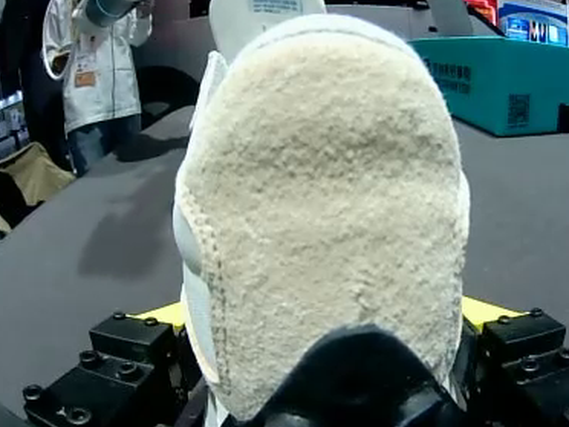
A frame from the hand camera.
Is it the point at (x=161, y=22) or the point at (x=347, y=25) that's closer to the camera?
the point at (x=347, y=25)
Let me know the depth of the point at (x=162, y=5). (in millimetres)
roughly 2133mm
what is distance of the point at (x=465, y=115) to the camera
(in millimetres)
roughly 442mm
Distance of the point at (x=120, y=198) from the lens, in millimetres?
roughly 328mm
Depth to the point at (x=507, y=110), please. (in millimetres)
roughly 346mm
Report the depth value at the point at (x=222, y=16). (in millimetres)
roughly 151mm
How far is the point at (x=222, y=16) located from the point at (x=162, y=5), in millimetres?
roughly 2715mm
How far apart, point to point, are the point at (x=465, y=115) and the point at (x=120, y=198), in millimetres?
roughly 504mm
